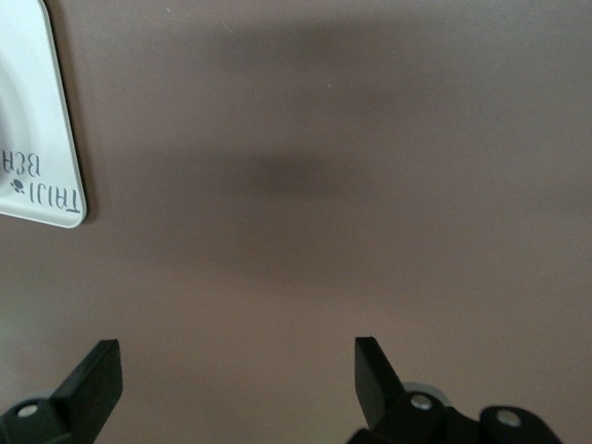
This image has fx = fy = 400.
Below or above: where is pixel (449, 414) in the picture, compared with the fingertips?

In the picture, pixel (449, 414) is below the fingertips.

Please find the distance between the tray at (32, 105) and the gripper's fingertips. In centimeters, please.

38.8 cm away.

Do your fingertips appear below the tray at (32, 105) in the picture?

Yes.

